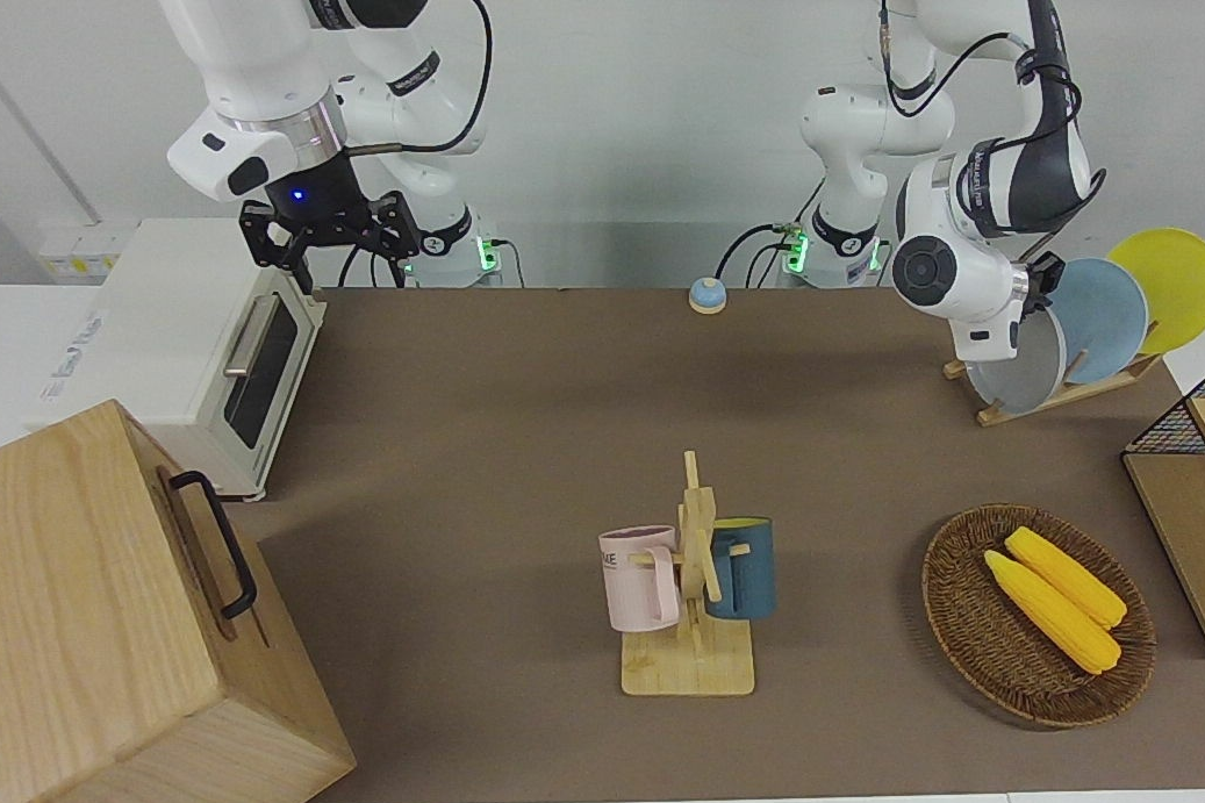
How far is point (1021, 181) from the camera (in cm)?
69.0
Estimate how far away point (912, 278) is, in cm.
74.3
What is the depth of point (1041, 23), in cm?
71.1
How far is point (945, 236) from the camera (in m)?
0.72
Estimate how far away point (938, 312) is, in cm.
75.7
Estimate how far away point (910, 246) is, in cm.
73.9
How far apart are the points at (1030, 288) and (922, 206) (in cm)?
20.3
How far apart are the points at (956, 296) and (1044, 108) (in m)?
0.20
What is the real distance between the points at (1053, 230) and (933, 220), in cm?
11.5
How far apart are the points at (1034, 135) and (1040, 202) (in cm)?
6.9
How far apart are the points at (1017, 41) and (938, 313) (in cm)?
28.2
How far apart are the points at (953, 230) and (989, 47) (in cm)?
21.0
